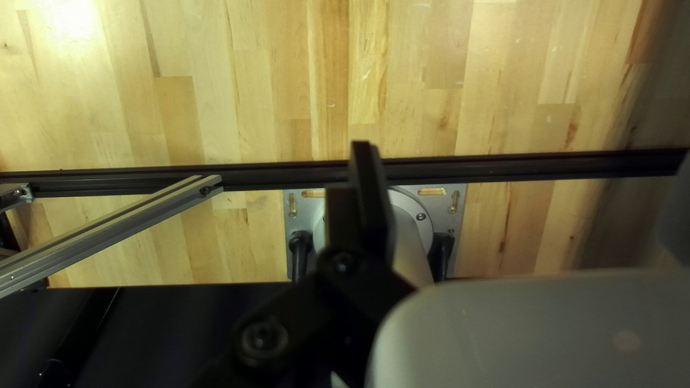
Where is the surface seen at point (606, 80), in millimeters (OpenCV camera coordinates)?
(237, -104, 484)

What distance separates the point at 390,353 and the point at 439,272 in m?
0.517

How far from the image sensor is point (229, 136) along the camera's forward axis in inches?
19.35

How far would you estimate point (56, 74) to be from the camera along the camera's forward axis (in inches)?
17.61

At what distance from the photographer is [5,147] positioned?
484mm

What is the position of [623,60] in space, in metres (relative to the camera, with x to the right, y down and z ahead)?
(0.248, -0.119, 0.474)

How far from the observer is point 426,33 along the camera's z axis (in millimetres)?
450

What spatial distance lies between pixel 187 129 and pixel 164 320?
0.460 meters

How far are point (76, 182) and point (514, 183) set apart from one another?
1.440ft

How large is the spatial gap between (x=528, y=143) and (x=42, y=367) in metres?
0.706

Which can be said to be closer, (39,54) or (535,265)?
(39,54)

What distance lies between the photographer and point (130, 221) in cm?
43.3

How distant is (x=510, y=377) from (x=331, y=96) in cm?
42.6

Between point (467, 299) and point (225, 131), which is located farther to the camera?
point (225, 131)

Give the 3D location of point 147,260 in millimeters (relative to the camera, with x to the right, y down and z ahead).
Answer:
(-222, 75, 568)

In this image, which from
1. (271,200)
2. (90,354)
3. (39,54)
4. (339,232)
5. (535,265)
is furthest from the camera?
(90,354)

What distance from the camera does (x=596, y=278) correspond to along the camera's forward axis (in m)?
0.081

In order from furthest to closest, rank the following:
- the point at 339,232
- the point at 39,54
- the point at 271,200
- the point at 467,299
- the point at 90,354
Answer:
the point at 90,354 → the point at 271,200 → the point at 39,54 → the point at 339,232 → the point at 467,299

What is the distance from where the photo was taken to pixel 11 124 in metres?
0.471

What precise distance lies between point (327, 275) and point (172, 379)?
2.396 feet

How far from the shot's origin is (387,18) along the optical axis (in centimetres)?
44.0

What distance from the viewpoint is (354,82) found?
1.541 feet

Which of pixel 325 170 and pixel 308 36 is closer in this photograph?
pixel 308 36
